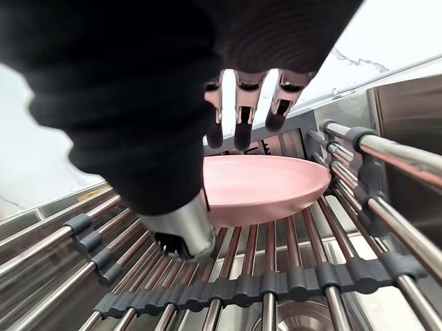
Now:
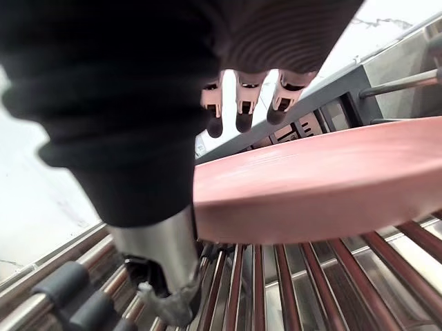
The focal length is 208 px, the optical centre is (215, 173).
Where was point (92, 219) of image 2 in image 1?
[92, 181]
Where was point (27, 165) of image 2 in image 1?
hidden
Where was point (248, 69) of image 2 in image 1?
on the gripper
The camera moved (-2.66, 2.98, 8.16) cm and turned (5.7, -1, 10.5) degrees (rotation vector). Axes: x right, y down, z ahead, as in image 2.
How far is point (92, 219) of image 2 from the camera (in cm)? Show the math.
Same point in image 1: (92, 181)
Lens distortion: small
With the camera's turn undone = (92, 181) rotated by (-5.7, 1, -10.5) degrees = (101, 224)
Shift in x = 101 - 92 = 9 px, too small to triangulate
Depth ≈ 51.7 cm
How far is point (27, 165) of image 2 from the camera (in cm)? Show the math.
Same point in image 1: hidden, so can't triangulate
Depth ≈ 52.6 cm
